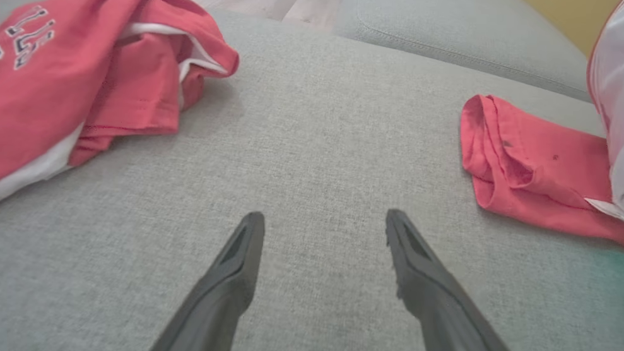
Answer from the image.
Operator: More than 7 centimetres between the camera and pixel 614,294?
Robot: yes
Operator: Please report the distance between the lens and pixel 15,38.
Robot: Depth: 16.7 centimetres.
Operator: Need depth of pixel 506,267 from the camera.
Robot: 16.6 centimetres or so.
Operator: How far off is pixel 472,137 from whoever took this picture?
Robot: 23.0 centimetres or so.
